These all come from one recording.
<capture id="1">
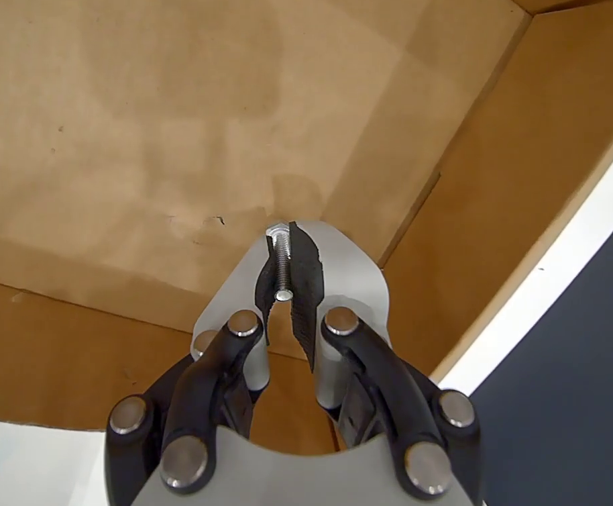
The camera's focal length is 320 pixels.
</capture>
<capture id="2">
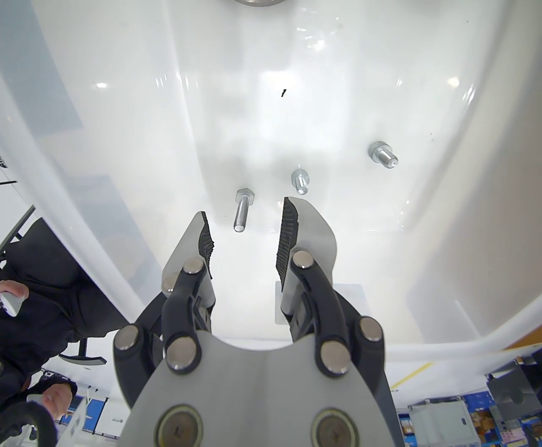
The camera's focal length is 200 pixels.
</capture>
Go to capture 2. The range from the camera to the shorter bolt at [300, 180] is 140 millimetres.
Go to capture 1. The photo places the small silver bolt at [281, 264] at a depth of 126 millimetres.
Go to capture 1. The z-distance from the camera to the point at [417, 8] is 118 millimetres.
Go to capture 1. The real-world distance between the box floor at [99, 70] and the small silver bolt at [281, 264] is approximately 98 millimetres.
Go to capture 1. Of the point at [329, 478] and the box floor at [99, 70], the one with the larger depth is the box floor at [99, 70].
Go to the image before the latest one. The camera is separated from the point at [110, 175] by 133 millimetres.
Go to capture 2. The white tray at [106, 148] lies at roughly 146 millimetres from the camera.
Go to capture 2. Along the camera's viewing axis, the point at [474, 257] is 174 millimetres out.
